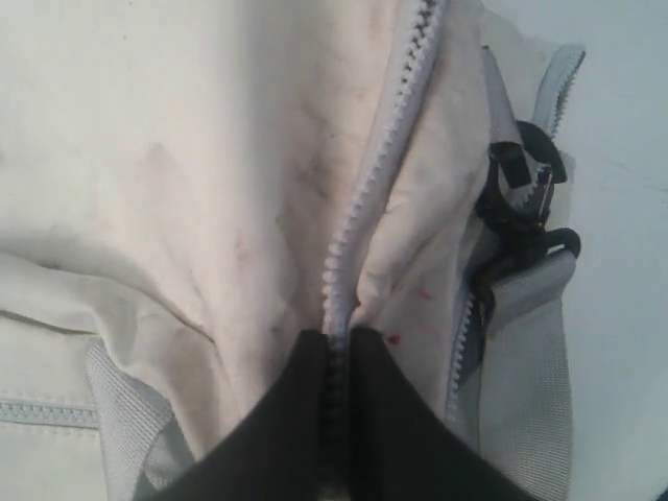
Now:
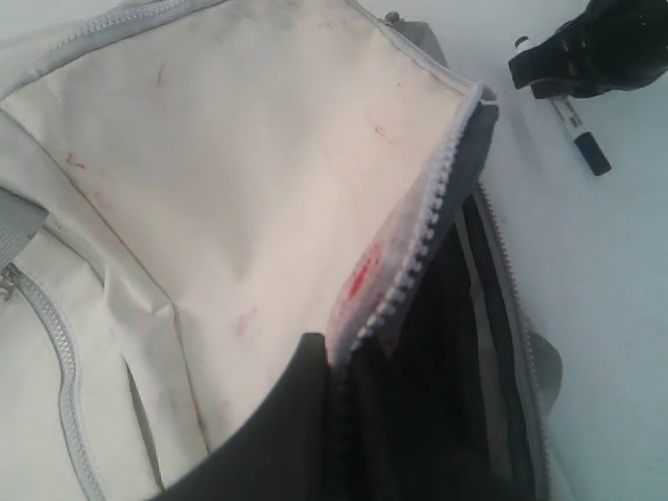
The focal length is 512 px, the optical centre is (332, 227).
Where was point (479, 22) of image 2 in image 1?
out of view
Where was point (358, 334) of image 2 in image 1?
moved
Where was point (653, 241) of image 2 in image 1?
out of view
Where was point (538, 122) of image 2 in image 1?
out of view
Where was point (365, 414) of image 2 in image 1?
on the gripper
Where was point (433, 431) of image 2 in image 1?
on the gripper
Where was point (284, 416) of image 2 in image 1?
on the gripper
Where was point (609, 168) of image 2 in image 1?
out of view
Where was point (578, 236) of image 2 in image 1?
out of view
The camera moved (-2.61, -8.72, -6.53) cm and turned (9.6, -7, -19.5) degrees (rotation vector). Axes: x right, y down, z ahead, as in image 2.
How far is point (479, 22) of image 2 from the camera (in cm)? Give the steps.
Same point in image 1: out of view, so can't triangulate
Depth: about 48.8 cm
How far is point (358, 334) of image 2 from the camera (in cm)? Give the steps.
Same point in image 1: it moved, so can't triangulate
Depth: about 10.4 cm
